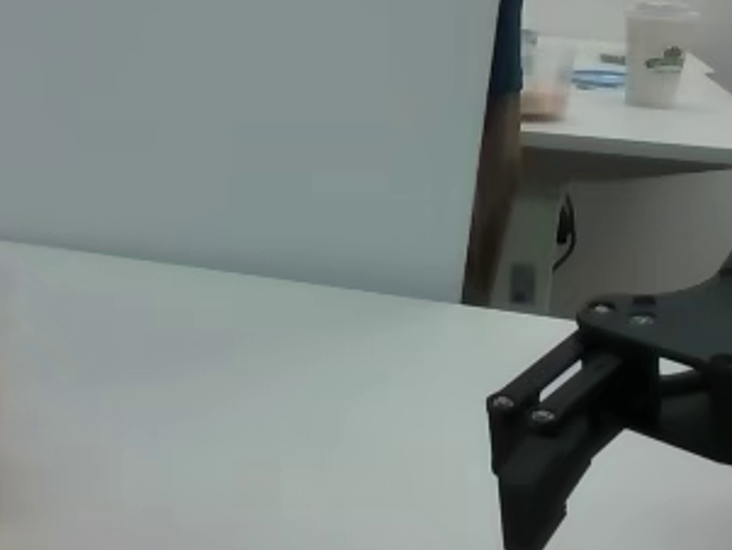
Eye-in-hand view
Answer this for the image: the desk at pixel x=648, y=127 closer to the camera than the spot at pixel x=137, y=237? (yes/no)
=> No.
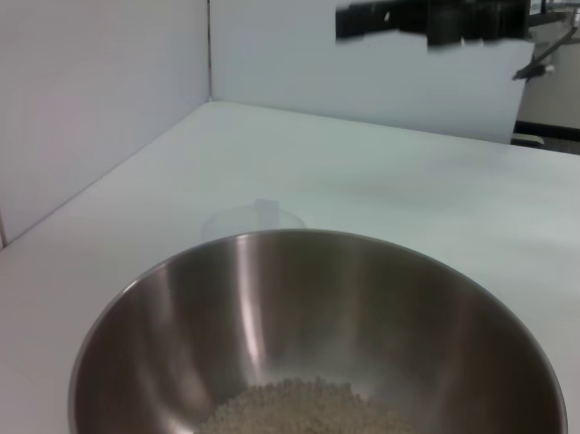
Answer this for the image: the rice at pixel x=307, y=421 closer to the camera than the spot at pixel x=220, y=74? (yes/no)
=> Yes.
